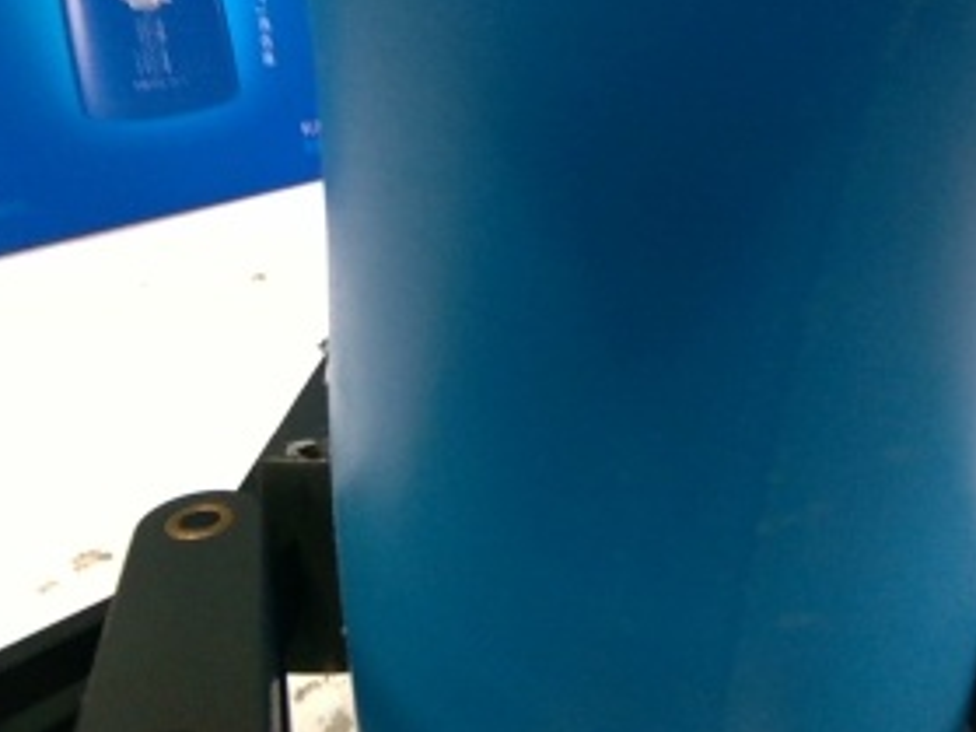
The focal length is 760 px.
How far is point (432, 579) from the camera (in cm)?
5.8
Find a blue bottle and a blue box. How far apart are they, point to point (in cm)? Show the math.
Blue bottle: pixel (145, 8), depth ≈ 30.7 cm
Blue box: pixel (40, 89), depth ≈ 29.5 cm
Gap across the image ≈ 5.1 cm
Depth gap = 30.7 - 29.5 = 1.2 cm
Straight-line distance = √(gap across the image² + depth gap²) = √(5.1² + 1.2²) = 5.2 cm
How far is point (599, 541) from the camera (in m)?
0.051
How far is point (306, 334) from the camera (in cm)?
25.9
